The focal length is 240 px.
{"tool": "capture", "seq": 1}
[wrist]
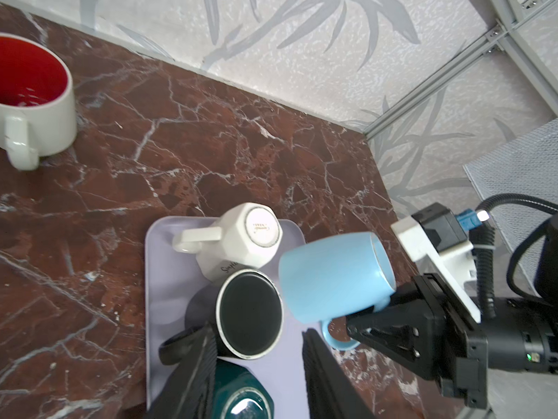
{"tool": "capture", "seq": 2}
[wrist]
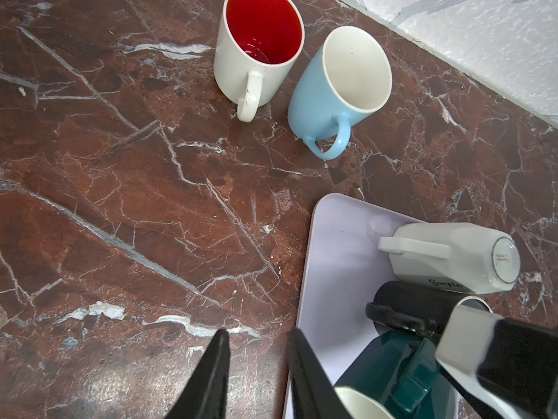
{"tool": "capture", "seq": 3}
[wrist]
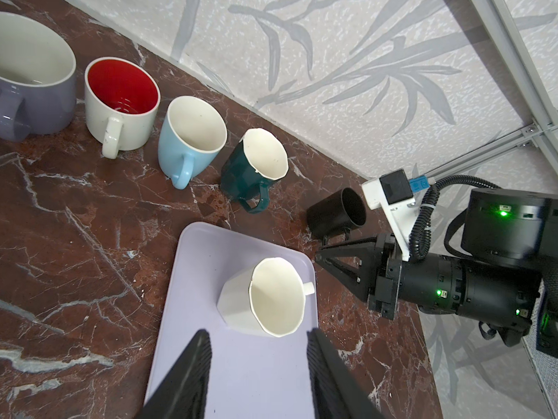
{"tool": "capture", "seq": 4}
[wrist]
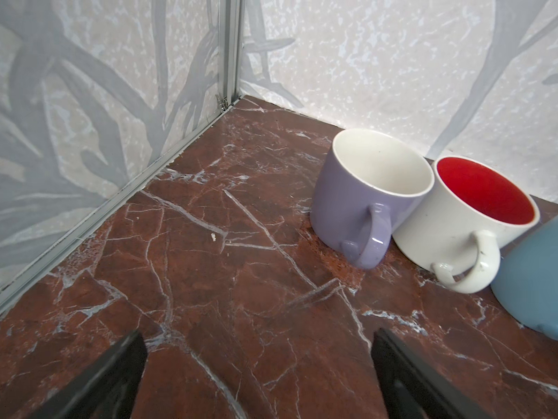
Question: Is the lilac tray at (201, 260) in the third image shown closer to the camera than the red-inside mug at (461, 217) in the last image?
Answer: No.

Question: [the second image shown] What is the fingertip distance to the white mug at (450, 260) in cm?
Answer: 27.1 centimetres.

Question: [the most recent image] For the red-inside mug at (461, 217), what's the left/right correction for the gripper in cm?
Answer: 16.6 centimetres to the right.

